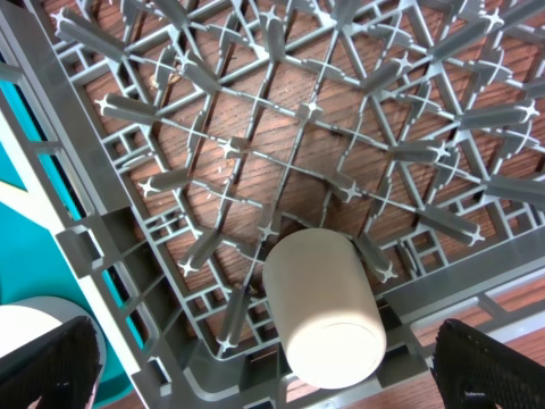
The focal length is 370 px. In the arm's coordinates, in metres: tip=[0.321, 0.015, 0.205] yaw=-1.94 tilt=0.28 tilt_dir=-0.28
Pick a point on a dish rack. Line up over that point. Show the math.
Dish rack: pixel (447, 263)
Spot straight below the gripper: (272, 208)
Gap right in the image ≈ 0.139 m
Gap up in the image ≈ -0.043 m
Image right, in the arm's axes = (cos(yaw), sin(yaw)) = (cos(-1.94), sin(-1.94)) = (-0.361, -0.933)
Image up, in the arm's axes = (-sin(yaw), cos(yaw)) = (0.933, -0.361)
Move = gap right × image right + gap up × image up = 0.139 × (-0.361, -0.933) + (-0.043) × (0.933, -0.361) = (-0.090, -0.114) m
Target = tip + move = (0.321, 0.015) + (-0.090, -0.114) = (0.231, -0.099) m
Distance to move = √((-0.090)² + (-0.114)²) = 0.145 m
Already lined up (within 0.02 m)? 0.145 ≥ 0.02, so no
